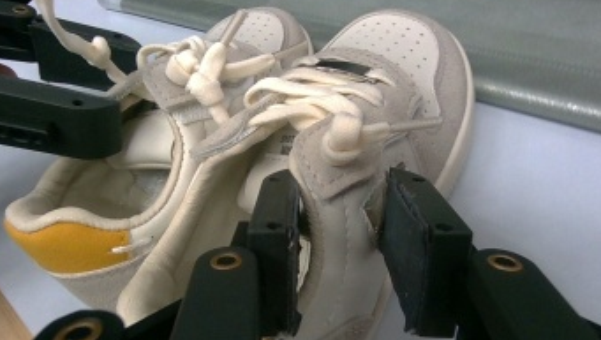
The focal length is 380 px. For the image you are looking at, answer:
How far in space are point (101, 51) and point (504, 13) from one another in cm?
18.0

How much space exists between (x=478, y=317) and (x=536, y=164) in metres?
0.10

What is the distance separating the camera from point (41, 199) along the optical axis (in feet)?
0.35

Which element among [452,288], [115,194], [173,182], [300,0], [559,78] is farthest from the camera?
[300,0]

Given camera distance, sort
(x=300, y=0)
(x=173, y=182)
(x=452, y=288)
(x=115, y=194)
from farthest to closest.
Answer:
(x=300, y=0)
(x=115, y=194)
(x=173, y=182)
(x=452, y=288)

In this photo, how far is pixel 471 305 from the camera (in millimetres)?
66

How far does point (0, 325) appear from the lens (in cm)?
18.6

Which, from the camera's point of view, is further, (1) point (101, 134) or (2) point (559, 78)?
(2) point (559, 78)

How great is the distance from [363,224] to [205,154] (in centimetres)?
4.3

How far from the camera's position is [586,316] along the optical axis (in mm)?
112

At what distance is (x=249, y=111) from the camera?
0.331ft

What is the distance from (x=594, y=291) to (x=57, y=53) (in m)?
0.21

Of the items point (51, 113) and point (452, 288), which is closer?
point (452, 288)

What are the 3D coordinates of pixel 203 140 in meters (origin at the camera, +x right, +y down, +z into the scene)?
(-0.027, -0.008, 0.109)

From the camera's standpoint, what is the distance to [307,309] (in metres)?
0.08

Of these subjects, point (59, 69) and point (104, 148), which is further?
point (59, 69)

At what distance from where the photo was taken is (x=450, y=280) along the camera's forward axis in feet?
0.23

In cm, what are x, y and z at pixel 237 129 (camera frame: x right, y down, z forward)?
(-1.6, -1.0, 9.9)

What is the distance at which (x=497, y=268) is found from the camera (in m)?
0.07

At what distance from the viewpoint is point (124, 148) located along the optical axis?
128 millimetres

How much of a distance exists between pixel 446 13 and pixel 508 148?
87mm

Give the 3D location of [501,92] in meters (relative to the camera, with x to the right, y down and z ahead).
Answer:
(0.084, -0.032, 0.160)

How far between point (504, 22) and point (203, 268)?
7.34 inches
